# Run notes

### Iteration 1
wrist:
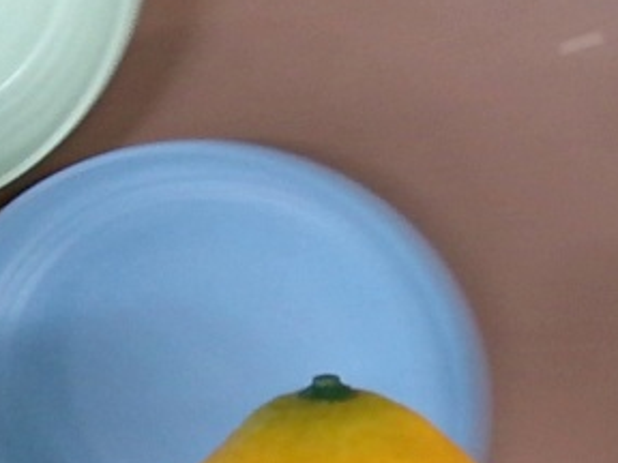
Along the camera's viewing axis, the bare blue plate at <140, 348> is 308 millimeters out.
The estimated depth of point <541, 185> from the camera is 302 millimeters.

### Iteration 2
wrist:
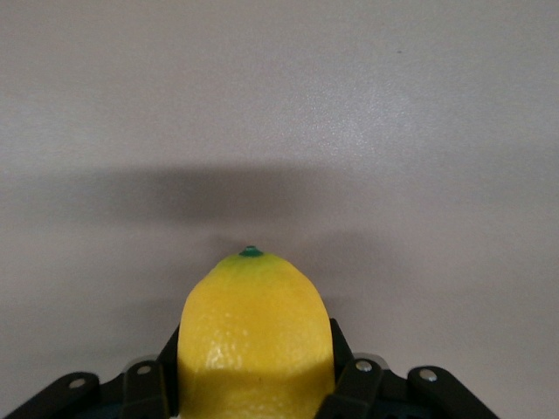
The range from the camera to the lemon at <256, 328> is 109 millimeters.
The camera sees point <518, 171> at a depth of 169 millimeters.
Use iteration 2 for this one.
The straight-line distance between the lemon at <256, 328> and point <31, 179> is 145 millimeters.
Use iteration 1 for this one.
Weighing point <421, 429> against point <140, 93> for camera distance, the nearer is point <421, 429>.
